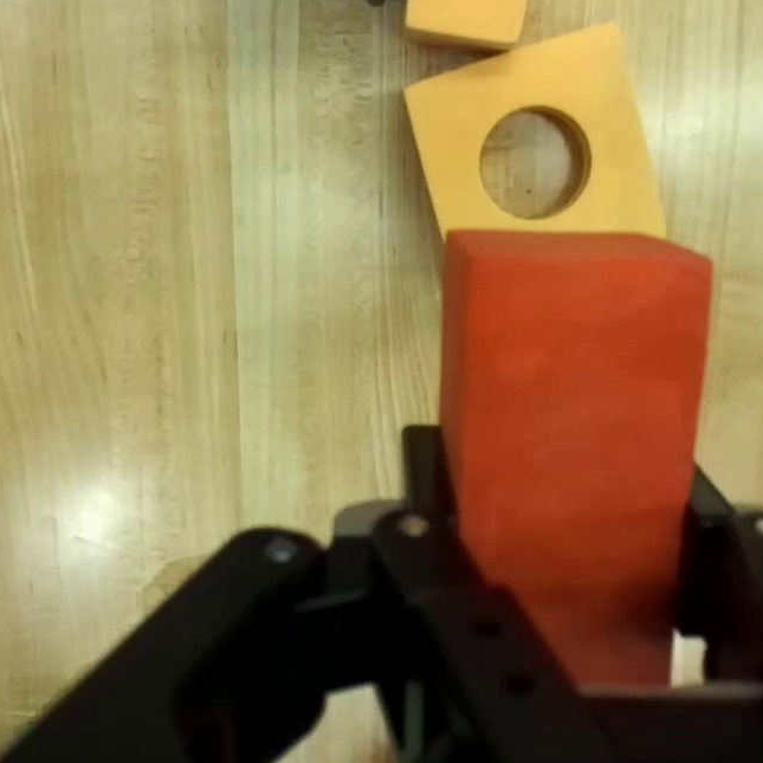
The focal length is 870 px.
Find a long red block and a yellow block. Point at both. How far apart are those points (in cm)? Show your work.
Long red block: at (577, 350), depth ≈ 13.1 cm
Yellow block: at (618, 155), depth ≈ 29.6 cm
Offset across the image ≈ 8.9 cm
Depth offset = 29.6 - 13.1 = 16.5 cm
Straight-line distance = √(offset across the image² + depth offset²) = √(8.9² + 16.5²) = 18.7 cm
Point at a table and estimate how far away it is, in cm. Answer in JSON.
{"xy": [98, 257], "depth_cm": 33.4}
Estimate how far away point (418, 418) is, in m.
0.344
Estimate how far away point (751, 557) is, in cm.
11.8
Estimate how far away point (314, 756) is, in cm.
38.3
